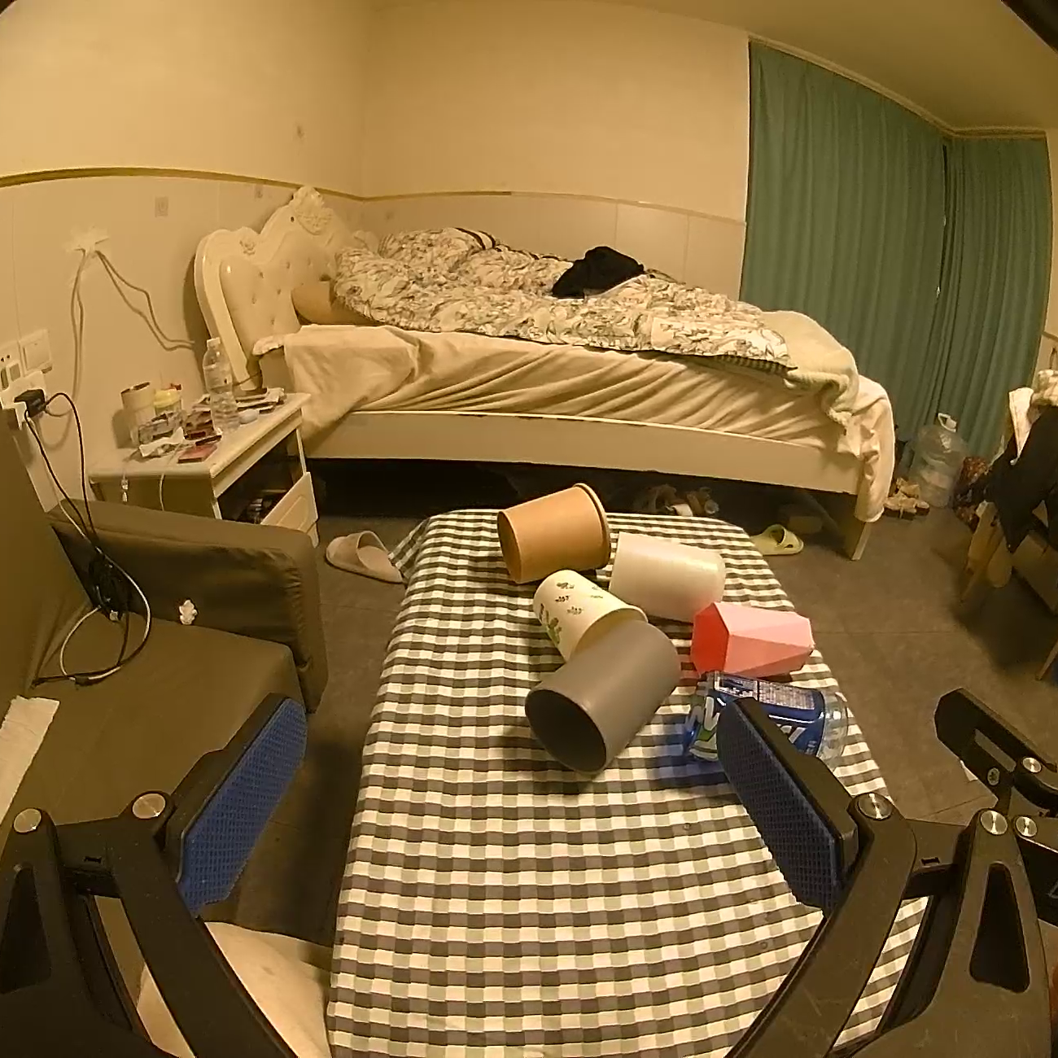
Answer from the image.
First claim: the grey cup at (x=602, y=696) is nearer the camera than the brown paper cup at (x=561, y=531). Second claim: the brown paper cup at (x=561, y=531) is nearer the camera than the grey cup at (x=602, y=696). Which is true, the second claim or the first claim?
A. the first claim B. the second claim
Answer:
A.
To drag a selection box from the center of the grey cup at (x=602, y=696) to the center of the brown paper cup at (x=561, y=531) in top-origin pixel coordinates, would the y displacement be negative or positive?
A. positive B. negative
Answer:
B.
